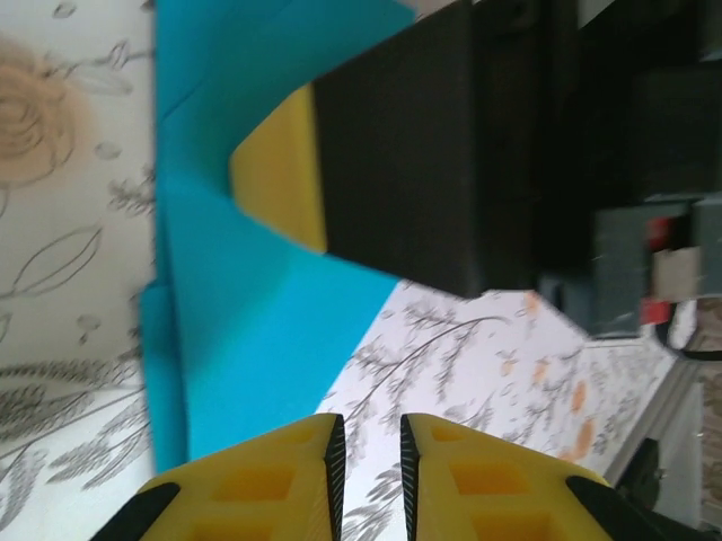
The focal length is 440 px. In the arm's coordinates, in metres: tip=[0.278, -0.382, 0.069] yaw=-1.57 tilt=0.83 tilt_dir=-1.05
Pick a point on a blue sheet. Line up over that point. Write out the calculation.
Blue sheet: pixel (272, 315)
Where the gripper would land: (251, 376)
Error right in the picture ≈ 0.007 m
Error up in the picture ≈ 0.018 m
Picture right, in the arm's axes = (cos(yaw), sin(yaw)) = (cos(-1.57), sin(-1.57)) = (0.001, -1.000)
Picture up, in the arm's axes = (-sin(yaw), cos(yaw)) = (1.000, 0.001)
Move = error right · picture right + error up · picture up = 0.007 · (0.001, -1.000) + 0.018 · (1.000, 0.001) = (0.018, -0.007) m
Goal = tip + move = (0.278, -0.382) + (0.018, -0.007) = (0.296, -0.389) m
Length of the move = √(0.018² + (-0.007)²) = 0.019 m
Lined up to begin with (within 0.02 m)? 0.019 < 0.02, so yes
